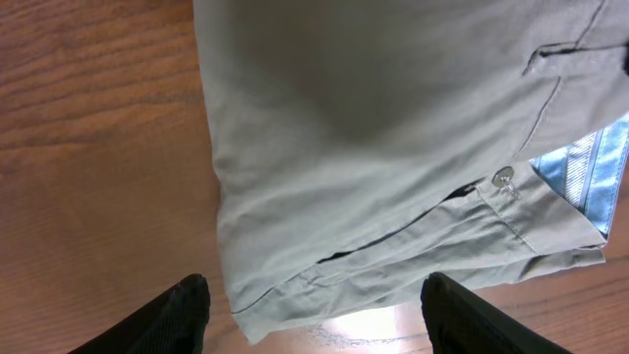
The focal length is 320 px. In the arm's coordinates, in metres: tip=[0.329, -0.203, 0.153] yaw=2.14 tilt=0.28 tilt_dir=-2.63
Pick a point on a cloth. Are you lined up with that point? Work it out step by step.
Cloth: pixel (380, 98)
Spot straight below the gripper: (312, 196)
Error right in the image ≈ 0.045 m
Error up in the image ≈ 0.064 m
Image right, in the arm's axes = (cos(yaw), sin(yaw)) = (cos(2.14), sin(2.14)) = (-0.539, 0.842)
Image up, in the arm's axes = (-sin(yaw), cos(yaw)) = (-0.842, -0.539)
Move = error right × image right + error up × image up = 0.045 × (-0.539, 0.842) + 0.064 × (-0.842, -0.539) = (-0.078, 0.003) m
New position = tip + move = (0.329, -0.203) + (-0.078, 0.003) = (0.251, -0.200) m
Distance to move = √((-0.078)² + 0.003²) = 0.078 m
Lined up (within 0.02 m)? 0.078 ≥ 0.02, so no
